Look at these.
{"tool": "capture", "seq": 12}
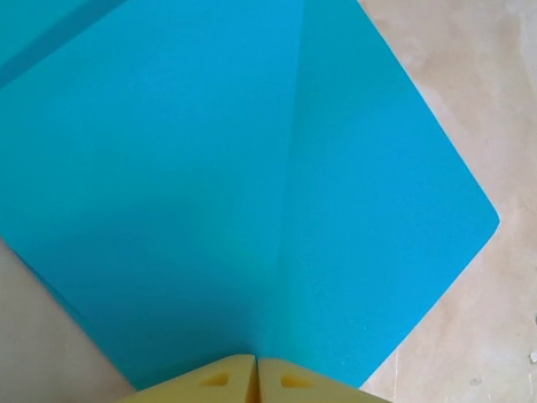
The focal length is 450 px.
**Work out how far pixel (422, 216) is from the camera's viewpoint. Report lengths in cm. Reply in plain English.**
Close to 11.4 centimetres.

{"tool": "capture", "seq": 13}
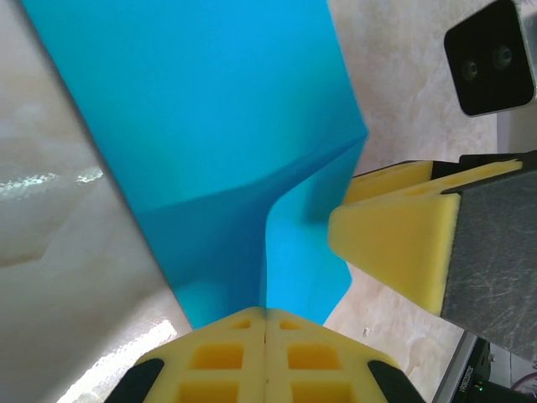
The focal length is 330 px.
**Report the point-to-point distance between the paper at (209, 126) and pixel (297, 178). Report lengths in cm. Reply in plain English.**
Roughly 4.7 centimetres in a straight line.

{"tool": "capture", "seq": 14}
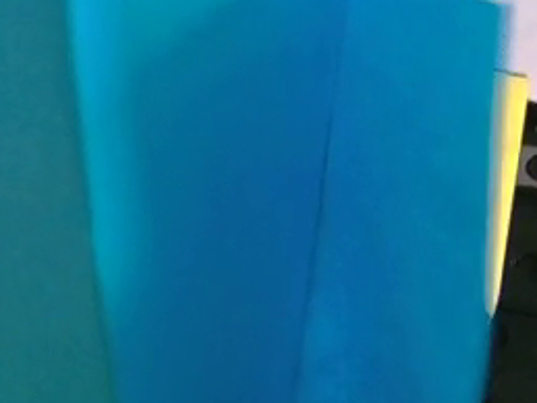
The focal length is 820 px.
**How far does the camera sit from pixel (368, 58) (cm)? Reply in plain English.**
Close to 8.4 centimetres.

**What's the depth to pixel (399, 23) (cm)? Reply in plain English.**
That's 8.3 centimetres.

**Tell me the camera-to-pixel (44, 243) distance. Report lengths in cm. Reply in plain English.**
Pixel (44, 243) sits about 7.1 centimetres away.

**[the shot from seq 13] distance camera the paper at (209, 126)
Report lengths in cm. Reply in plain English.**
11.1 centimetres or so.

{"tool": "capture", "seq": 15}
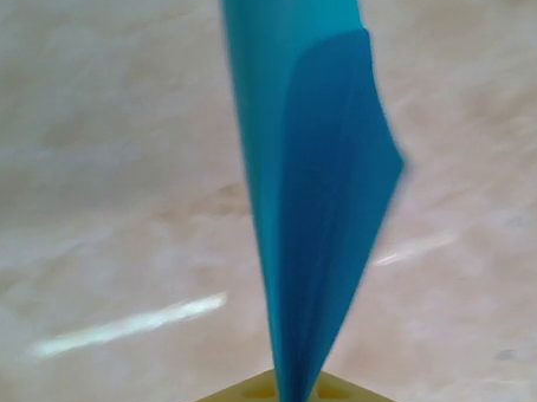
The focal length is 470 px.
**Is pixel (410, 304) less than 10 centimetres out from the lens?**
No.

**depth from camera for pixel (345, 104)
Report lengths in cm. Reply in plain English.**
28.7 centimetres from the camera.

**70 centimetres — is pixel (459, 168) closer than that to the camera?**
Yes.

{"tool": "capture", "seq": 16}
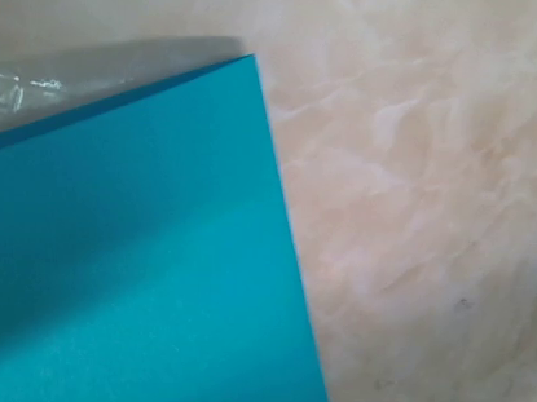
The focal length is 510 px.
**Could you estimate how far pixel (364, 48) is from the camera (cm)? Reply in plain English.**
Approximately 15.2 centimetres.

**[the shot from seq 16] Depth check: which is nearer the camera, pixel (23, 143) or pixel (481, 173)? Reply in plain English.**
Pixel (23, 143).

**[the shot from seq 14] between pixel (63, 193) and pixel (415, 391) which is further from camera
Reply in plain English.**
Pixel (415, 391) is further away.

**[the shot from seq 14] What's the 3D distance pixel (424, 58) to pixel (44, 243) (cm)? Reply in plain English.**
Just about 4.1 centimetres.

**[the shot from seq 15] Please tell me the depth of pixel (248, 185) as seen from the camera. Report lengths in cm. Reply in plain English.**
Maybe 27.1 centimetres.

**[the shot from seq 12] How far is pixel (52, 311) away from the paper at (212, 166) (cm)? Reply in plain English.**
Just about 4.1 centimetres.

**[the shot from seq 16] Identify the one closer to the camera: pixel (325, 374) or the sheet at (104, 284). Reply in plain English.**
the sheet at (104, 284)

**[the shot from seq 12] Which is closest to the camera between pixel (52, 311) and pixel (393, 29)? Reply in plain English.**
Pixel (52, 311) is closer to the camera.

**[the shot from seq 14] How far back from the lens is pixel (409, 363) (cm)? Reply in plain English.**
Somewhere near 8.8 centimetres.

